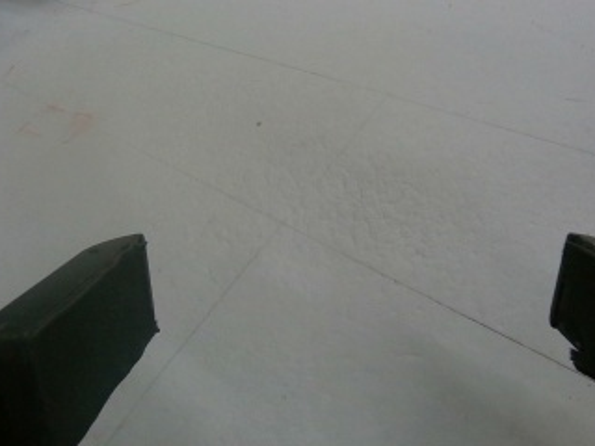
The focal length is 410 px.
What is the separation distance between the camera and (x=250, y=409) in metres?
0.137

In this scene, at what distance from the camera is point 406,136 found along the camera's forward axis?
19.2 cm

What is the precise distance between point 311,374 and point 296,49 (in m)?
0.194

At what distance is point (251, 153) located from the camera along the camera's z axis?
205mm

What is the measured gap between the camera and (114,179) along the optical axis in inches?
8.39

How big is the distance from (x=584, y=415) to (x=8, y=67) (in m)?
0.390

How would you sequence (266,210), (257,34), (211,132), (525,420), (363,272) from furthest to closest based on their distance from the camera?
(257,34) > (211,132) > (266,210) > (363,272) > (525,420)

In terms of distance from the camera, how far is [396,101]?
20.6 centimetres

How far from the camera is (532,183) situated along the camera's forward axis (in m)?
0.164

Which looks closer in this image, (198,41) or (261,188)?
(261,188)

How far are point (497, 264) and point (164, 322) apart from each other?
130 mm

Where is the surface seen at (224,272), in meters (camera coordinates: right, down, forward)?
(-0.030, 0.020, 0.169)

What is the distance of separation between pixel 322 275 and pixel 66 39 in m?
0.290

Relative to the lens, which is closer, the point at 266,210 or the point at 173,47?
the point at 266,210

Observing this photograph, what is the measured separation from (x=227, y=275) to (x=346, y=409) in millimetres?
70

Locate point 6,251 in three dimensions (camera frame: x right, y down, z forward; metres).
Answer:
(-0.139, 0.014, 0.198)

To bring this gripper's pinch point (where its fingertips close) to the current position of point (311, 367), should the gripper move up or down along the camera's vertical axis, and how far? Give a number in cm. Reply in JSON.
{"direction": "down", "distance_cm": 4.4}

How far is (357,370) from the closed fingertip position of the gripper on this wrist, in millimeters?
51

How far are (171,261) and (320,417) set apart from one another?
90mm

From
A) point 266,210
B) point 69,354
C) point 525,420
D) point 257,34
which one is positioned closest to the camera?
point 69,354

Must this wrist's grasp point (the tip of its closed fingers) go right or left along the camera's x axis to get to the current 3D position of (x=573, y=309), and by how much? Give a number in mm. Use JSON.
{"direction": "right", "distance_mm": 45}

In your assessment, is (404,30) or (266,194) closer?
(266,194)

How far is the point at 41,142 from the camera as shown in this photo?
0.243 meters

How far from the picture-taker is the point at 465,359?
132 mm

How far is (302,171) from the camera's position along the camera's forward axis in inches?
7.55

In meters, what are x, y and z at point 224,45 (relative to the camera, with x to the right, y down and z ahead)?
(-0.048, -0.117, 0.267)

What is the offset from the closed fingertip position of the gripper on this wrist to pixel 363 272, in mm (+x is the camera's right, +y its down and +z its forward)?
(12, 13, 45)
